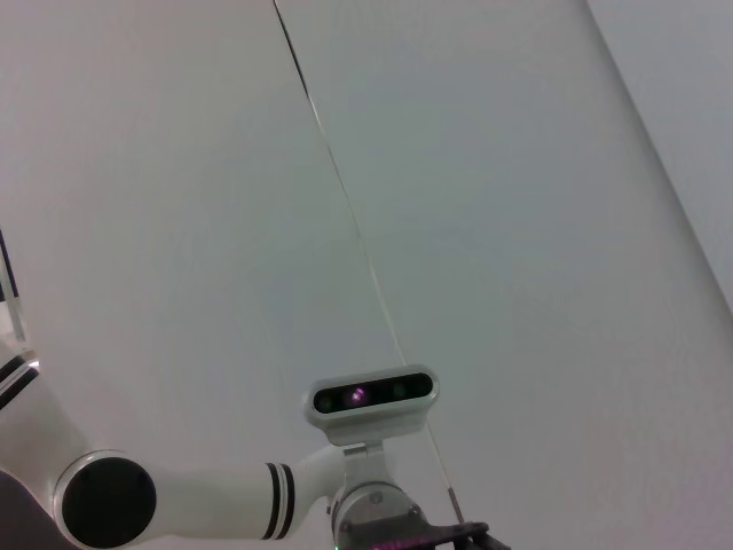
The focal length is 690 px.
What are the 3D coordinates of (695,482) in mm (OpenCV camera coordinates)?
(371, 238, 808)

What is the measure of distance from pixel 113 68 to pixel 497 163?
0.479 metres

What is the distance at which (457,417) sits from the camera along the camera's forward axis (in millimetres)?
817

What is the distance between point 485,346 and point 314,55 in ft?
1.344

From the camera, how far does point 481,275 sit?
0.831 metres

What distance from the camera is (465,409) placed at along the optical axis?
81.8 cm

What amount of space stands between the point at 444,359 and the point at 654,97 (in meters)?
0.379

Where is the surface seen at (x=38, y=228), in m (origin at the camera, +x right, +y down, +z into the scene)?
(-0.400, -0.058, 0.834)

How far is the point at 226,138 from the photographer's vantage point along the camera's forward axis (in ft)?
2.770

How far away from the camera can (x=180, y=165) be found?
0.841 meters

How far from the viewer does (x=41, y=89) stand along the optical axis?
0.846 metres

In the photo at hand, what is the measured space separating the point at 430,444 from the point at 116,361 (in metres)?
0.382

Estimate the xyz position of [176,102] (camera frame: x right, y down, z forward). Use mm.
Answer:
(-240, -212, 847)

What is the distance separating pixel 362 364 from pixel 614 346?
11.75 inches

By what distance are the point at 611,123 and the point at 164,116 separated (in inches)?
21.24

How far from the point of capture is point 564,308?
32.57 inches

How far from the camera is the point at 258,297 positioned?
83.0cm

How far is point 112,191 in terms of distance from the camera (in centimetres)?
83.9
